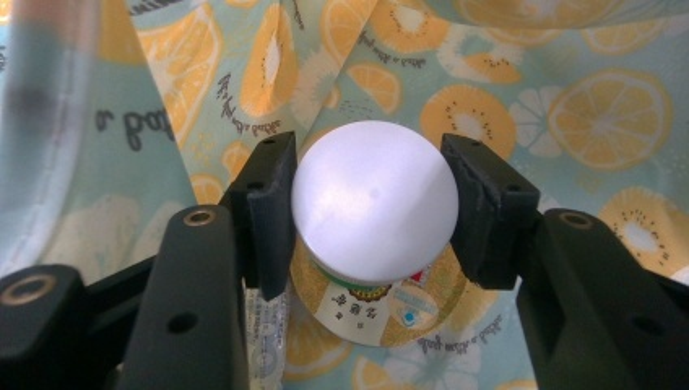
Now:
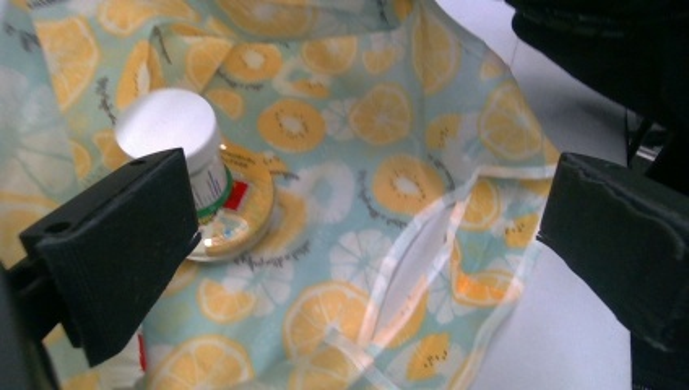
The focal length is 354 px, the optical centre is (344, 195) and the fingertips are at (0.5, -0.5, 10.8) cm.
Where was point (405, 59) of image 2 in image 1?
[682, 34]
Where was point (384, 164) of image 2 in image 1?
[606, 201]
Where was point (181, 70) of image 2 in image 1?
[317, 38]
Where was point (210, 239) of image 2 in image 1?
[385, 325]
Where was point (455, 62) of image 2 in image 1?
out of view
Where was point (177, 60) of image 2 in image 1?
[312, 23]
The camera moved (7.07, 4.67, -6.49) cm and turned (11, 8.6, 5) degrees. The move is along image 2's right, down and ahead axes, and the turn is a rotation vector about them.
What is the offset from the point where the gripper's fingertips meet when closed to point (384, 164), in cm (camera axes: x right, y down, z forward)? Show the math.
In image 1: (606, 201)
Lens distortion: small
Without the rotation = (606, 201) rotated by (-11, -8.6, -5) degrees = (537, 247)
Shift in x = 537 - 384 = 153 px
Pixels from centre = 537 - 344 = 193 px
Depth = (focal length * move right - pixels from centre * move ahead) / shift = (354 * 7.07 - 193 * (-6.49)) / 153 = (2502.78 - (-1252.57)) / 153 = 3755.35 / 153 = 24.5 cm
Right of the camera = (x - centre x) * depth / focal length = (384 - 344) * 24.5 / 354 = 2.8 cm
Down from the camera = (y - centre y) * depth / focal length = (164 - 195) * 24.5 / 354 = -2.1 cm
From the fingertips = (right, down, depth) - fingertips = (2.8, -2.1, 24.5) - (0.5, -0.5, 10.8) = (2.3, -1.6, 13.7) cm
Is that point where the fingertips would close? no
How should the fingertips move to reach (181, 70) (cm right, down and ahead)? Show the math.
In image 1: (317, 38)
Lens distortion: small
Without the rotation = (317, 38) rotated by (-11, -8.6, -5) degrees = (256, 116)
Shift in x = 256 - 181 = 75 px
Pixels from centre = 256 - 344 = -88 px
Depth = (focal length * move right - pixels from centre * move ahead) / shift = (354 * 7.07 - (-88) * (-6.49)) / 75 = (2502.78 - 571.12) / 75 = 1931.66 / 75 = 25.8 cm
Right of the camera ~ -12.0 cm
Down from the camera ~ -9.1 cm
From the fingertips = (right, down, depth) - fingertips = (-12.0, -9.1, 25.8) - (0.5, -0.5, 10.8) = (-12.5, -8.6, 15.0) cm
Is that point where the fingertips would close? no
